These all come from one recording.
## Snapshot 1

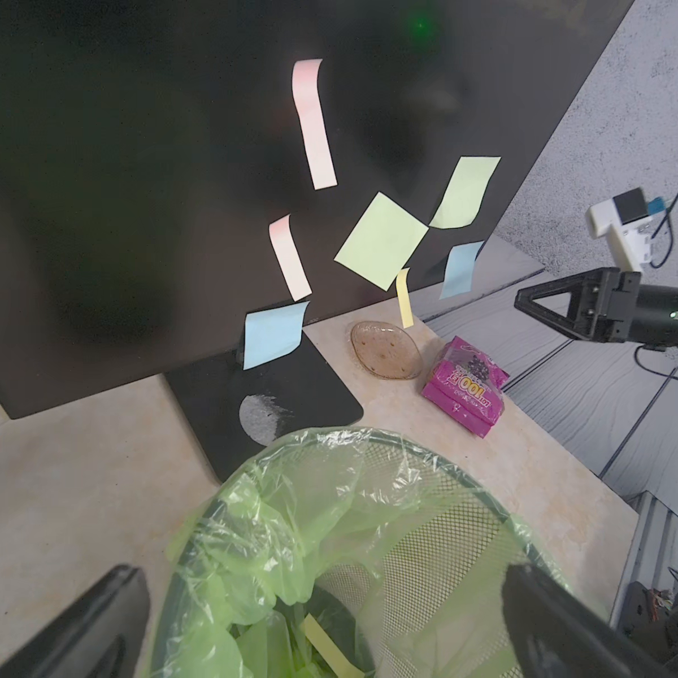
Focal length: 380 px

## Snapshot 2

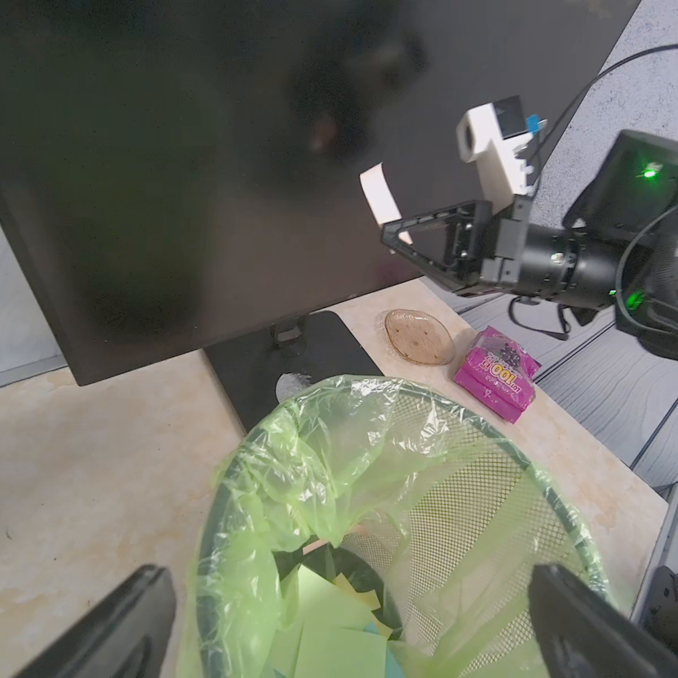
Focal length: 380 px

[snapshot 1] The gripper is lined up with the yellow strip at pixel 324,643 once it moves 18 mm to the right and 328 mm down.
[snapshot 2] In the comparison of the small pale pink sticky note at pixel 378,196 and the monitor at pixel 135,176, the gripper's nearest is the monitor.
